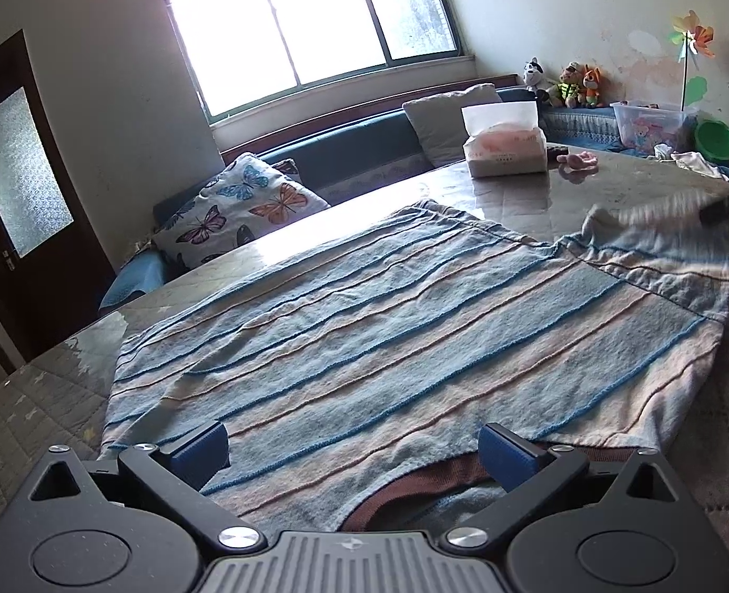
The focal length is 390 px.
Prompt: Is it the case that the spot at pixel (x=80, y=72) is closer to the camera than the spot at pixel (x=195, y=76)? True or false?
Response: True.

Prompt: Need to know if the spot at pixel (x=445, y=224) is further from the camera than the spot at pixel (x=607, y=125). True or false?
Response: False.

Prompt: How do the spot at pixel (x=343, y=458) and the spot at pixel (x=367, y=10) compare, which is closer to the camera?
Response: Going with the spot at pixel (x=343, y=458).

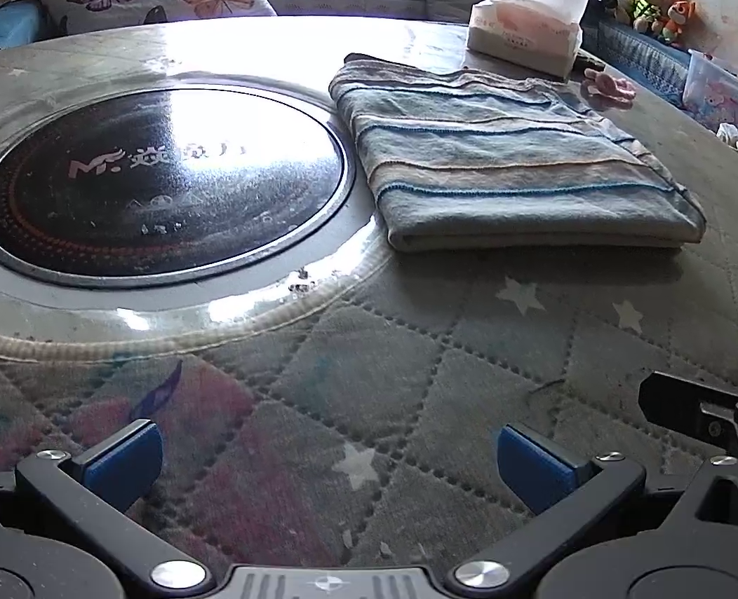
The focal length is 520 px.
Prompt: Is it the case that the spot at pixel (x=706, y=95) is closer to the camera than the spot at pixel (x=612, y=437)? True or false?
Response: False.

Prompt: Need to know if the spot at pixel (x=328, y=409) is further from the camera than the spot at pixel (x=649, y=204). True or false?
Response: False.

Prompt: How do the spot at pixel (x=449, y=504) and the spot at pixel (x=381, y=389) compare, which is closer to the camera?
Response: Going with the spot at pixel (x=449, y=504).

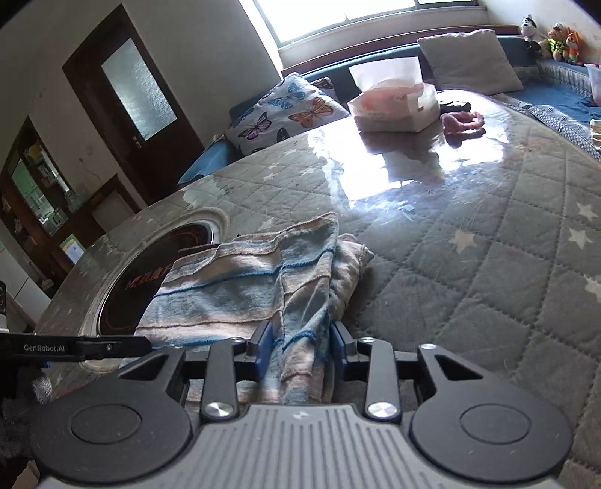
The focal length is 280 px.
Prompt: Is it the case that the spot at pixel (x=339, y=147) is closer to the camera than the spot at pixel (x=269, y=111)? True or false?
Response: True.

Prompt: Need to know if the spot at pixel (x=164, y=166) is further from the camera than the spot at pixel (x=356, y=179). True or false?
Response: True.

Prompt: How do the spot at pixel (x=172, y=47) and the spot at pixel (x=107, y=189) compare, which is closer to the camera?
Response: Going with the spot at pixel (x=172, y=47).

